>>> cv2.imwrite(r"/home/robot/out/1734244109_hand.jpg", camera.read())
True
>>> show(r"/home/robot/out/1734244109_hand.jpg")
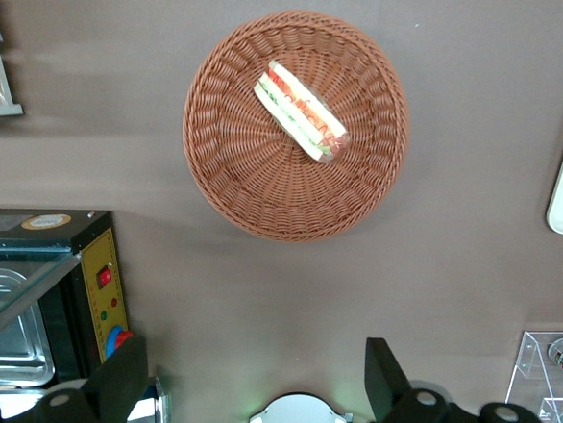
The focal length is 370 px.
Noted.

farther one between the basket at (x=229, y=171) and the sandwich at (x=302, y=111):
basket
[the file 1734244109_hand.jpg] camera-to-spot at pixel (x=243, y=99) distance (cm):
51.2
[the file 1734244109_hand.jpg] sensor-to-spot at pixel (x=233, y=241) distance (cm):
59.6
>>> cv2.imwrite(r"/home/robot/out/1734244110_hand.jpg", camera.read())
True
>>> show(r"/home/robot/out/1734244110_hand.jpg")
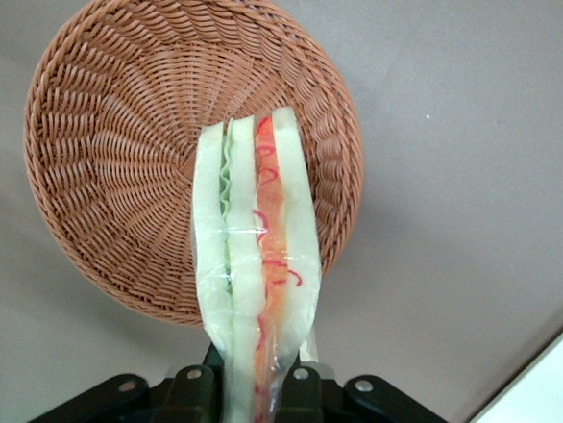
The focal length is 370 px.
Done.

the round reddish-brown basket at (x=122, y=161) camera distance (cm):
36.3
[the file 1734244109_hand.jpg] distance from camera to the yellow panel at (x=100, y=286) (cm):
53.5
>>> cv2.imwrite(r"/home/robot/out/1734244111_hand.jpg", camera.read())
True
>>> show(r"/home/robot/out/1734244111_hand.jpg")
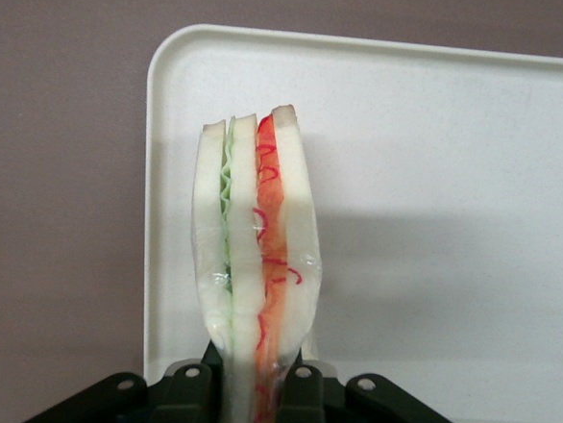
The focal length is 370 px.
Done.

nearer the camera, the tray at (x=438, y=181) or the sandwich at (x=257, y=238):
sandwich
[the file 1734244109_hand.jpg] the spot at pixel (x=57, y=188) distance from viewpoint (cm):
57.3
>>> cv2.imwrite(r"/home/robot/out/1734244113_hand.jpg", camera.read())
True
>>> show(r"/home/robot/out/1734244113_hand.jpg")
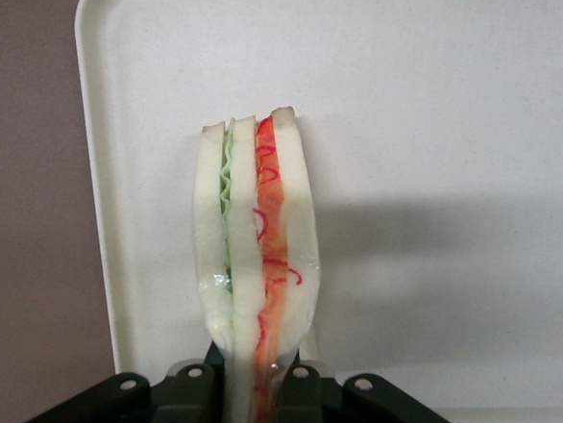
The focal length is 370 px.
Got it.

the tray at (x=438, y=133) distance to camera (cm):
19.8
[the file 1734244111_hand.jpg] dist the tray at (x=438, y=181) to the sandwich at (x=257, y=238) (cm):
16.0
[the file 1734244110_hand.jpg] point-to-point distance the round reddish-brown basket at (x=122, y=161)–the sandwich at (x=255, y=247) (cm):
27.3
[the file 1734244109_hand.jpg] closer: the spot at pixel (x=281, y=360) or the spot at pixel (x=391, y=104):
spot at pixel (x=391, y=104)
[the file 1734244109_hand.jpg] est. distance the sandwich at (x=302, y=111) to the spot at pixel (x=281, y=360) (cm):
45.3
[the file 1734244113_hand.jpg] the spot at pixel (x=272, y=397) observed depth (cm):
11.4
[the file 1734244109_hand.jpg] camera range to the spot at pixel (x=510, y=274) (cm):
60.4
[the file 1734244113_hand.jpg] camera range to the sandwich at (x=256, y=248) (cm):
12.7
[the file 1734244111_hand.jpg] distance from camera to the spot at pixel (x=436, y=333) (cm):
25.5
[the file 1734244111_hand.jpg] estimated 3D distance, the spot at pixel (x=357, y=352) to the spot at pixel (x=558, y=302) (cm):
14.4
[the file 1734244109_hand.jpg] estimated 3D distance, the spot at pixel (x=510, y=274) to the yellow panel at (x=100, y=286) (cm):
64.4
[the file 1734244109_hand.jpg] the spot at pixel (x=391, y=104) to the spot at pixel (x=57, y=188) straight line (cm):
50.3
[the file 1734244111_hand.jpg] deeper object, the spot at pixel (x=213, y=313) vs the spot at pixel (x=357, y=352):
spot at pixel (x=357, y=352)
